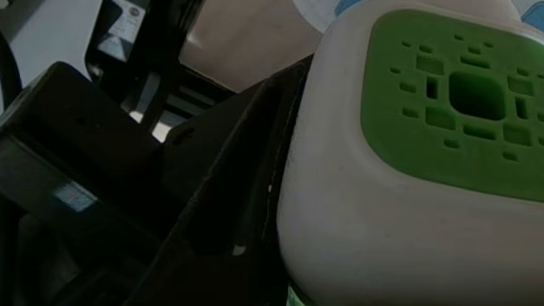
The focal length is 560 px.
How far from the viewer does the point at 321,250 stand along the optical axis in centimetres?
7.6

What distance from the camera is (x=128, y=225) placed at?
0.601 feet

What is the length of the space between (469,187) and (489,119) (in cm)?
1.8

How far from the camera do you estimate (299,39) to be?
196mm

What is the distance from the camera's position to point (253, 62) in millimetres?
207

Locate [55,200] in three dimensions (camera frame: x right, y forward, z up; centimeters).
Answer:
(-6.1, 17.8, -1.3)

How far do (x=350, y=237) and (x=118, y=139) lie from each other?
0.455ft

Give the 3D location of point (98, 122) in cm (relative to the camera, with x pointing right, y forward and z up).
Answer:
(-5.4, 19.4, 1.0)

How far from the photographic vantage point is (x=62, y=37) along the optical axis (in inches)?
34.08

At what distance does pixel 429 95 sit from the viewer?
0.085 m

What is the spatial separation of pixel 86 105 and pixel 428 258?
0.149 metres

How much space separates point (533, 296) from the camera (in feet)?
0.233

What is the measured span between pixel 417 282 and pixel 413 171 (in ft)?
0.048

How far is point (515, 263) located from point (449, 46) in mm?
37

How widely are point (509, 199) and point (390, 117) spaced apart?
2.0 centimetres

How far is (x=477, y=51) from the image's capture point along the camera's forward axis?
8.9 centimetres

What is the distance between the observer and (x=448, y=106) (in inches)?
3.17

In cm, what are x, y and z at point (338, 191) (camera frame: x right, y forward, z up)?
(0.9, 7.5, -0.5)
